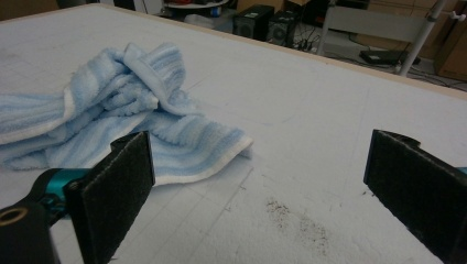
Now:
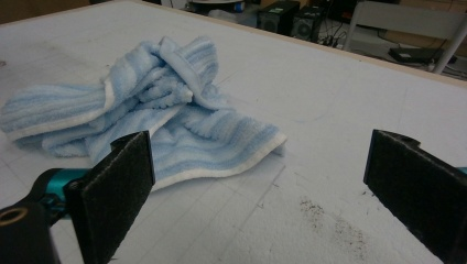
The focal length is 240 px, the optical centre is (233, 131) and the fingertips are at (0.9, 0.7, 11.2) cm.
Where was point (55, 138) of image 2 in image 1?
[11, 150]
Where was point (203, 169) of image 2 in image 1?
[170, 176]
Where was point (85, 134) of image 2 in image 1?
[45, 145]
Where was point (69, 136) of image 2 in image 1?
[26, 148]
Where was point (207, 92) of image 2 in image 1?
[175, 98]
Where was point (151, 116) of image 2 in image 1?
[116, 123]
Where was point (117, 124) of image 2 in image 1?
[80, 134]
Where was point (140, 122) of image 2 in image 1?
[104, 131]
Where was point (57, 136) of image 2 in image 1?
[13, 149]
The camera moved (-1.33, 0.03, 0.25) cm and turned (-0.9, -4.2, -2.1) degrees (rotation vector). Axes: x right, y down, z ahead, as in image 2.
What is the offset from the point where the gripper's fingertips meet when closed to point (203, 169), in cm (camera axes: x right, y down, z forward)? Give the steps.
Match in image 1: (170, 176)
Lens distortion: small
With the camera's turn undone = (170, 176) rotated by (0.9, 4.2, 2.1) degrees = (187, 169)
Parallax in x = 187 - 203 = -16 px
Pixels from centre = 187 - 233 = -46 px
Depth = (focal length × move right - pixels from centre × move ahead) / parallax = (240 × (-1.33) - (-46) × 0.25) / (-16) = (-319.2 - (-11.5)) / (-16) = -307.7 / (-16) = 19.2 cm
Right of the camera = (x - centre x) × depth / focal length = (203 - 233) × 19.2 / 240 = -2.4 cm
Down from the camera = (y - centre y) × depth / focal length = (169 - 131) × 19.2 / 240 = 3.0 cm
From the fingertips = (right, down, depth) - fingertips = (-2.4, 3.0, 19.2) - (0.9, 0.7, 11.2) = (-3.3, 2.3, 8.0) cm
Between the fingers? no
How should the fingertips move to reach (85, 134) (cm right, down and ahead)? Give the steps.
Match in image 1: (45, 145)
Lens distortion: small
With the camera's turn undone = (45, 145) rotated by (0.9, 4.2, 2.1) degrees = (72, 134)
Parallax in x = 72 - 85 = -13 px
Pixels from centre = 72 - 233 = -161 px
Depth = (focal length × move right - pixels from centre × move ahead) / parallax = (240 × (-1.33) - (-161) × 0.25) / (-13) = (-319.2 - (-40.25)) / (-13) = -278.95 / (-13) = 21.5 cm
Right of the camera = (x - centre x) × depth / focal length = (85 - 233) × 21.5 / 240 = -13.3 cm
Down from the camera = (y - centre y) × depth / focal length = (134 - 131) × 21.5 / 240 = 0.3 cm
From the fingertips = (right, down, depth) - fingertips = (-13.3, 0.3, 21.5) - (0.9, 0.7, 11.2) = (-14.2, -0.4, 10.3) cm
Between the fingers? no
